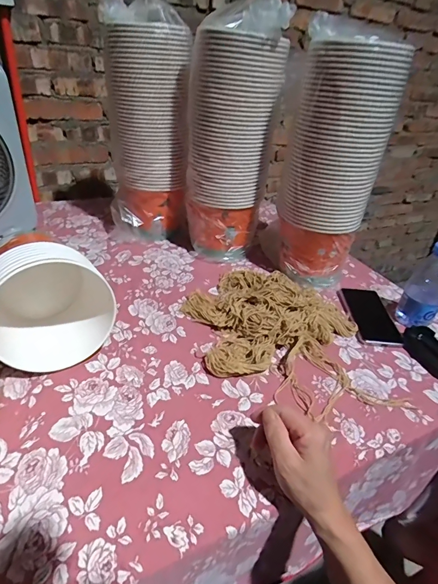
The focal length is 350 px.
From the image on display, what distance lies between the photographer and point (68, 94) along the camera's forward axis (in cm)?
104.2

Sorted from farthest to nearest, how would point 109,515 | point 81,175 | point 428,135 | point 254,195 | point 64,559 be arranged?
point 428,135
point 81,175
point 254,195
point 109,515
point 64,559

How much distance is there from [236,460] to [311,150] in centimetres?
52.1

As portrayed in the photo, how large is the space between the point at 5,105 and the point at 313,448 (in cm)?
84.9

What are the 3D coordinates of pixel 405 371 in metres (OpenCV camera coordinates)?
(0.297, 0.127, 0.562)

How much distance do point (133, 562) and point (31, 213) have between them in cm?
77.7

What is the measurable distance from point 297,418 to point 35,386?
35.4 cm

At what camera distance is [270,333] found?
575 millimetres

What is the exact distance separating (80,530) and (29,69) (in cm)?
112.8

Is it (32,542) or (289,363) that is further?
(289,363)

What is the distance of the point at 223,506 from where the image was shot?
14.80 inches

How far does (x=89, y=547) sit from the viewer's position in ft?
1.106

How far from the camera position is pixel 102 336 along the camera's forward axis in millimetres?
571

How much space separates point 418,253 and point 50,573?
7.887 ft

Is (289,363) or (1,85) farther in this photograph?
(1,85)

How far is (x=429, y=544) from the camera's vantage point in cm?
85.8

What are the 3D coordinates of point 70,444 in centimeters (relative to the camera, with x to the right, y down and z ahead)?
(-17.7, 18.2, 42.0)

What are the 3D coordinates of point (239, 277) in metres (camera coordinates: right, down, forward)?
(0.042, -0.030, 0.706)

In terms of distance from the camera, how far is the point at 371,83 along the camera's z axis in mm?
551

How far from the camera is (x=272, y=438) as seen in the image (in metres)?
0.368

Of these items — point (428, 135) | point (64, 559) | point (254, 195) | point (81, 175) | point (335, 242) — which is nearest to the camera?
point (64, 559)

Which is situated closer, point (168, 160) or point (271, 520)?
point (271, 520)

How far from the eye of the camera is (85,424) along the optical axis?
444mm
